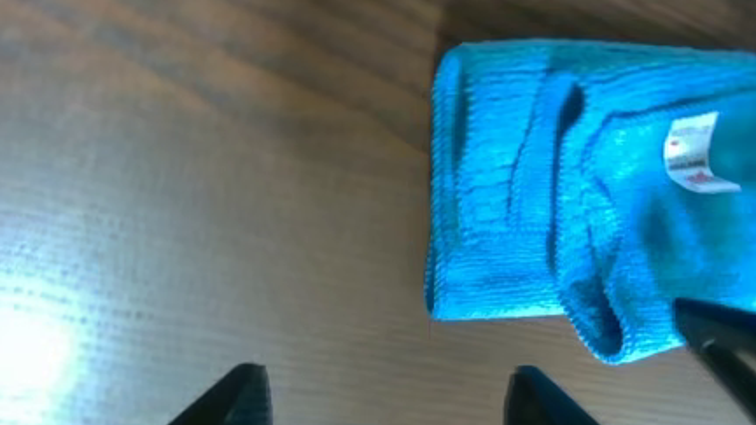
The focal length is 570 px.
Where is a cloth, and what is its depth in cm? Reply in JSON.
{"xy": [574, 236], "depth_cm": 21.4}
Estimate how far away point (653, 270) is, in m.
0.212
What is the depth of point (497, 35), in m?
0.224
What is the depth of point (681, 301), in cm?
18.9
